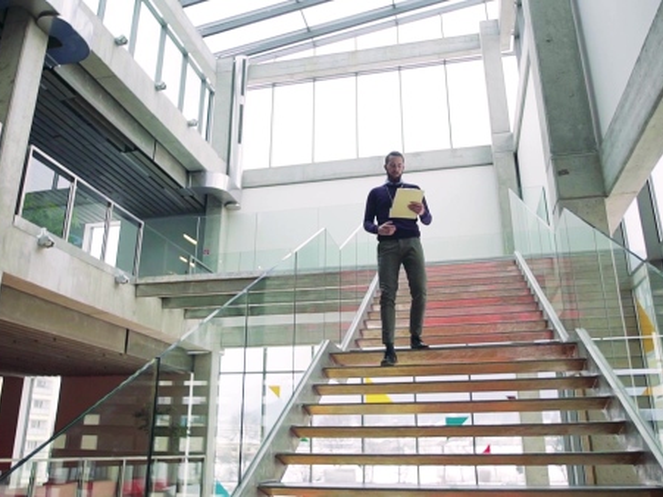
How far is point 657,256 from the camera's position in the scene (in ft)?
28.0

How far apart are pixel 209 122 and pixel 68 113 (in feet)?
20.3

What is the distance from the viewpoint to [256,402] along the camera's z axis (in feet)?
13.5

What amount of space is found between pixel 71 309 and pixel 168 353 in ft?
24.3

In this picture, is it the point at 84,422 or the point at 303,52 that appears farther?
the point at 303,52

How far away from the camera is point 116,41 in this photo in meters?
11.6

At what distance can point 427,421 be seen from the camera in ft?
46.2

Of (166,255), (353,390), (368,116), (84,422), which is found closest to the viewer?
(84,422)

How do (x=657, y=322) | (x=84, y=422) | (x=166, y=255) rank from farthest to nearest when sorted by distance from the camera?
(x=166, y=255) > (x=657, y=322) > (x=84, y=422)

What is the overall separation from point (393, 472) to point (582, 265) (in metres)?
10.3

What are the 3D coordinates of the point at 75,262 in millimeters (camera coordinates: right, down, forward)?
(-3680, 201, 8789)

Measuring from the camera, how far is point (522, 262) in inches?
372

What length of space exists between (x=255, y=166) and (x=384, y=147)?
12.6ft

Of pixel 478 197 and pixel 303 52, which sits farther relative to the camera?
pixel 303 52

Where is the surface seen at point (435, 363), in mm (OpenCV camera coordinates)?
(816, 903, 4810)

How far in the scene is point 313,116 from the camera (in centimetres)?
1835

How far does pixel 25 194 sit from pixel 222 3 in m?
10.2

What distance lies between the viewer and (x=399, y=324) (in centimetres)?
698

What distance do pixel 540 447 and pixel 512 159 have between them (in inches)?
281

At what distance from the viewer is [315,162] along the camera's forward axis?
58.1 ft

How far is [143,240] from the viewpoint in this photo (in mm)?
10536

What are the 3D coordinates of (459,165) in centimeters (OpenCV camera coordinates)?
(344, -224, 1657)
